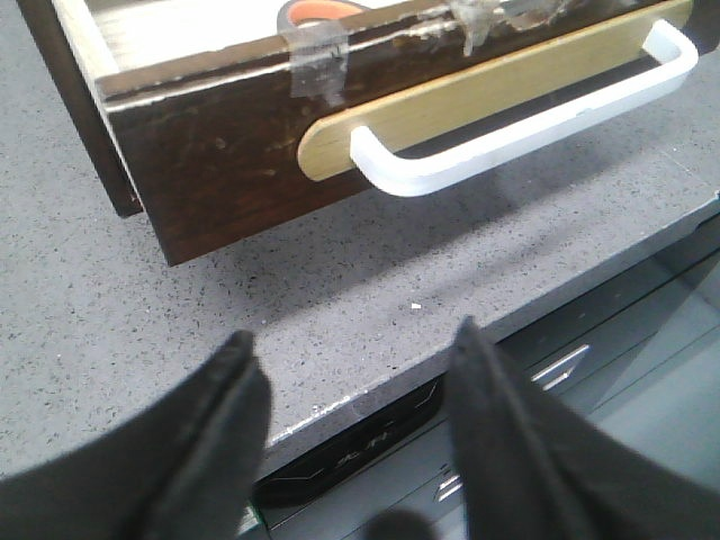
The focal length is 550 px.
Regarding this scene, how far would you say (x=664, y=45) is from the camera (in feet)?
0.79

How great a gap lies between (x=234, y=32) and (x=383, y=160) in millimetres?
141

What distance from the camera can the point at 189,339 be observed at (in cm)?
31.1

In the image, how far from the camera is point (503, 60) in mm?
208

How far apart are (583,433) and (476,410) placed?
22mm

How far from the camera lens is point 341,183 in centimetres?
21.5

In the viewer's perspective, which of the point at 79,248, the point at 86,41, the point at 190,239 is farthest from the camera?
the point at 79,248

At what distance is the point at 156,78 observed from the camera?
6.09 inches

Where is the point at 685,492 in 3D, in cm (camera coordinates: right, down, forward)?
(3.9, 3.0, 6.7)

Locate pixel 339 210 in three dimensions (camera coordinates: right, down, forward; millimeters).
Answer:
(-15, -23, 371)

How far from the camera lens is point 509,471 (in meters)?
0.09

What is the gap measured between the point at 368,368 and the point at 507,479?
22.1cm

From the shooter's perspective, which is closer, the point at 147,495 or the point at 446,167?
the point at 147,495

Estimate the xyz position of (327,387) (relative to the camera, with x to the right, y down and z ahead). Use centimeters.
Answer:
(-1.8, 7.6, 29.5)

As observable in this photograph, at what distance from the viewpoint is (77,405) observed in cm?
28.7

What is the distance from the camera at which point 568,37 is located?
0.717ft

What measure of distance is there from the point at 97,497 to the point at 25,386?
0.905 ft

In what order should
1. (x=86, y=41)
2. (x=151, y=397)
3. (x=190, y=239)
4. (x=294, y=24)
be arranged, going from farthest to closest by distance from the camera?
(x=151, y=397) > (x=294, y=24) > (x=190, y=239) > (x=86, y=41)

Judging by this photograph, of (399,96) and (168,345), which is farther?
(168,345)

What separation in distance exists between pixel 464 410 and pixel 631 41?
20.6cm

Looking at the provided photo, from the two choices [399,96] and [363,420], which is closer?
[399,96]

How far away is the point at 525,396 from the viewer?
89mm
